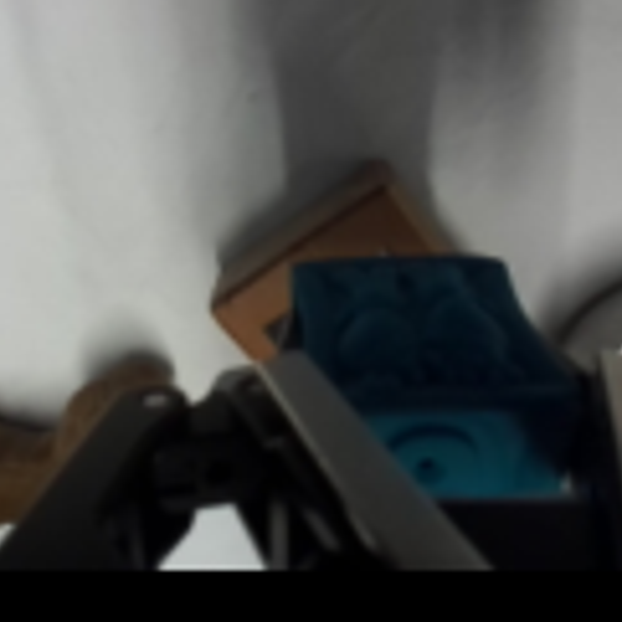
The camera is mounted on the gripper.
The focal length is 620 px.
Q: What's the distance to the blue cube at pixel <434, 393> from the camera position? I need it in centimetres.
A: It's 12.3 centimetres away.
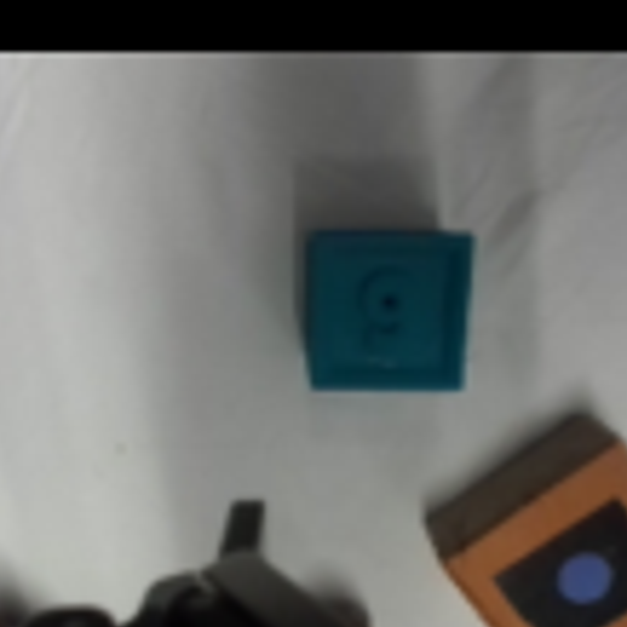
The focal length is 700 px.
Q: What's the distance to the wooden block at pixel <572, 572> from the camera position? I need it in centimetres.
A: It's 27.3 centimetres away.
